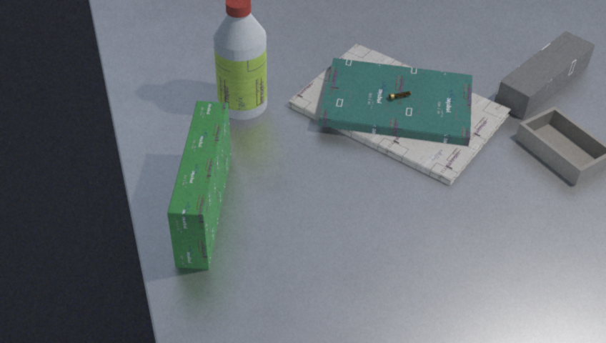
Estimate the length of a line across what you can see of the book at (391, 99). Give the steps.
Actual size ≈ 18.8 cm
Edges: (325, 91), (470, 110)
Size in the image = √((470 - 325)² + (110 - 91)²) = 146 px
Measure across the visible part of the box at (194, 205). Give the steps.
Actual size ≈ 19.3 cm
Edges: (182, 267), (215, 102)
Size in the image = √((215 - 182)² + (267 - 102)²) = 168 px
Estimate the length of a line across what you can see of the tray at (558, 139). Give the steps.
Actual size ≈ 10.7 cm
Edges: (531, 117), (600, 172)
Size in the image = √((600 - 531)² + (172 - 117)²) = 88 px
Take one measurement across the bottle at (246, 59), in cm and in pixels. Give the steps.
Actual size ≈ 6.2 cm
Edges: (215, 61), (265, 58)
Size in the image = √((265 - 215)² + (61 - 58)²) = 50 px
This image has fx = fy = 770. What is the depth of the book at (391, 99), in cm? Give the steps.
Depth = focal length × actual size / size in the image = 770 × 18.8 / 146 = 99.2 cm
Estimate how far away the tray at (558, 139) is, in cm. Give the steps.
Depth = focal length × actual size / size in the image = 770 × 10.7 / 88 = 93.6 cm
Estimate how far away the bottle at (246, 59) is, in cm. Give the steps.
Depth = focal length × actual size / size in the image = 770 × 6.2 / 50 = 95.5 cm
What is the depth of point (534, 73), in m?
1.01
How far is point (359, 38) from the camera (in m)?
1.13
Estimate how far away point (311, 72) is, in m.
1.07
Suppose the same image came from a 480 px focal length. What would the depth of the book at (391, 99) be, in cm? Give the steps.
Depth = focal length × actual size / size in the image = 480 × 18.8 / 146 = 61.8 cm
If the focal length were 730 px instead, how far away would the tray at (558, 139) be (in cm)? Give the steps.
Depth = focal length × actual size / size in the image = 730 × 10.7 / 88 = 88.8 cm
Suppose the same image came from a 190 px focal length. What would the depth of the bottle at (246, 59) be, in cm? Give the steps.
Depth = focal length × actual size / size in the image = 190 × 6.2 / 50 = 23.6 cm
